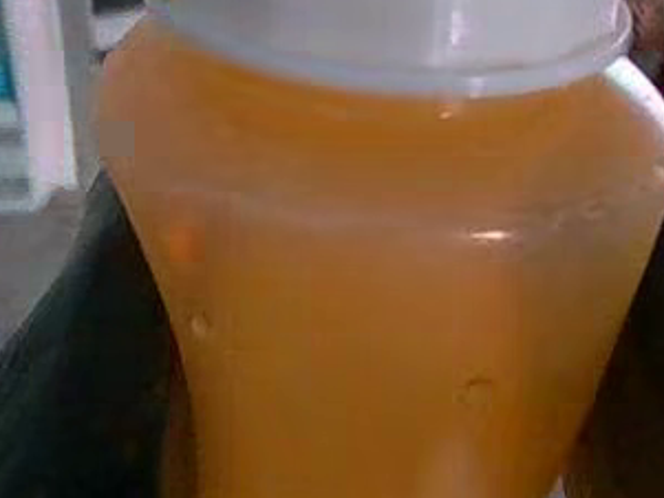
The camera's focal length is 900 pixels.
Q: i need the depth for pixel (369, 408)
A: approximately 6.5 cm
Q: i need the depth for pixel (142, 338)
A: approximately 6.4 cm
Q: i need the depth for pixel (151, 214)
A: approximately 6.2 cm
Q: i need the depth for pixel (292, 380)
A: approximately 6.4 cm
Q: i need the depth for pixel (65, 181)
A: approximately 92.5 cm
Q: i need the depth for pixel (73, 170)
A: approximately 93.5 cm
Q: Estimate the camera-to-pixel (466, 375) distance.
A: approximately 6.3 cm
